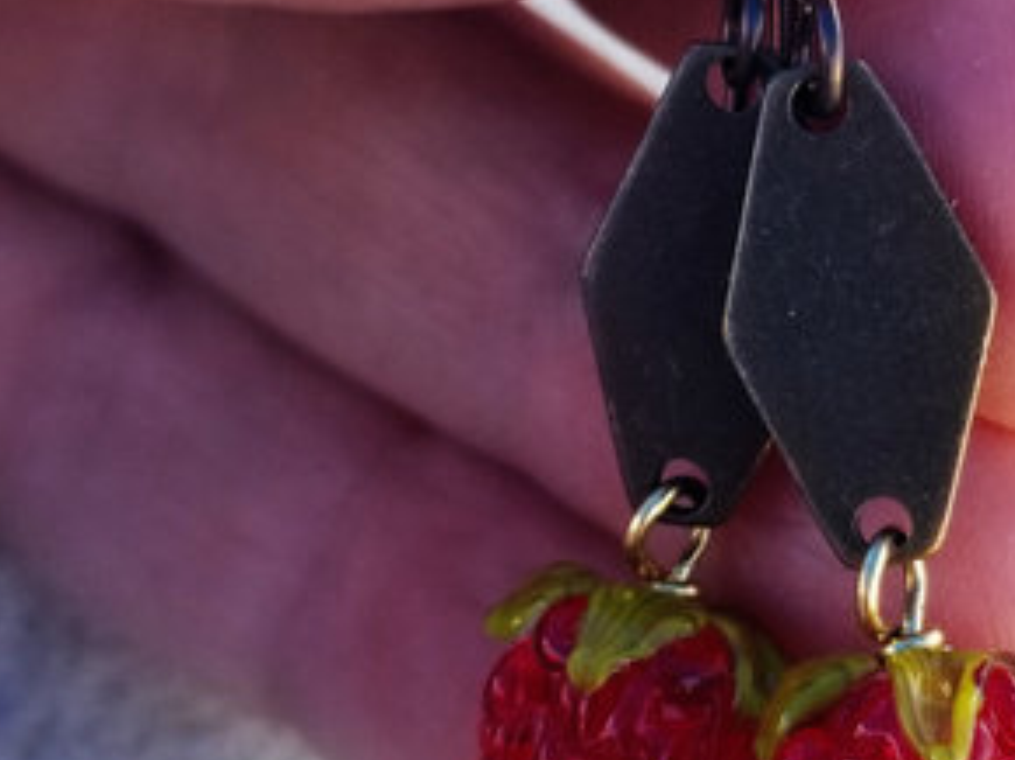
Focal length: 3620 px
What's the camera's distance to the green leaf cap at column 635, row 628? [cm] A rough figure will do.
Around 15 centimetres.

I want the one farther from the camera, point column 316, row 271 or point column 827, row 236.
Point column 316, row 271.

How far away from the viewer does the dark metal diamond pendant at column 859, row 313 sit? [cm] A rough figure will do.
Around 15 centimetres.

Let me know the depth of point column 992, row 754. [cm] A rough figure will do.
Around 15 centimetres.

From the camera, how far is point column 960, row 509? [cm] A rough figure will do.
Around 16 centimetres.

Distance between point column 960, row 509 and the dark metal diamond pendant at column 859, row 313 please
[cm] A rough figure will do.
Around 1 centimetre.

